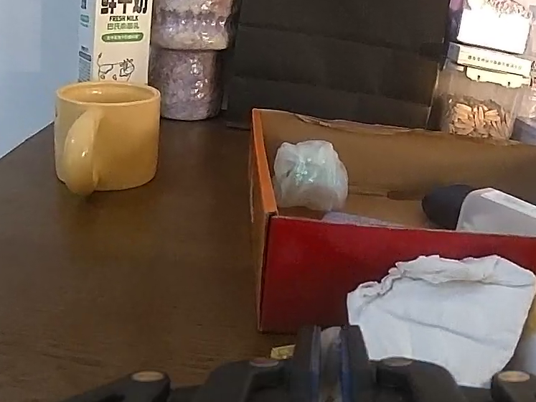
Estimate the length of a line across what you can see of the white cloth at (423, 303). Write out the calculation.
Physical size ≈ 8.1 cm
Edge pixels: (360, 285), (521, 333)
Apparent size = sqrt((521 - 360)^2 + (333 - 285)^2) = 168 px
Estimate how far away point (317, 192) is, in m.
0.425
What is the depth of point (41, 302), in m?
0.279
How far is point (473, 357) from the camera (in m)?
0.215
